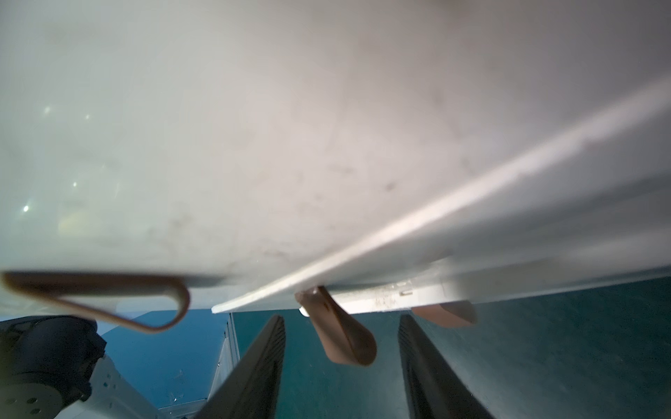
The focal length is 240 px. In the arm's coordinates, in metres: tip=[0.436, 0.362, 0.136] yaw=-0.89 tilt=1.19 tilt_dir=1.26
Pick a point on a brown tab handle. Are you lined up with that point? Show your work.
Brown tab handle: at (341, 337)
Spot straight below the gripper: (350, 335)
Gap right in the image ≈ -0.004 m
Gap up in the image ≈ 0.000 m
Image right, in the arm's axes = (cos(yaw), sin(yaw)) = (cos(-0.89), sin(-0.89)) = (0.629, -0.777)
Image up, in the arm's axes = (-sin(yaw), cos(yaw)) = (0.777, 0.629)
Move = gap right × image right + gap up × image up = -0.004 × (0.629, -0.777) + 0.000 × (0.777, 0.629) = (-0.003, 0.003) m
New position = tip + move = (0.436, 0.362) + (-0.003, 0.003) = (0.433, 0.365) m
Distance to move = √((-0.003)² + 0.003²) = 0.004 m
Lined up (within 0.02 m)? 0.004 < 0.02, so yes
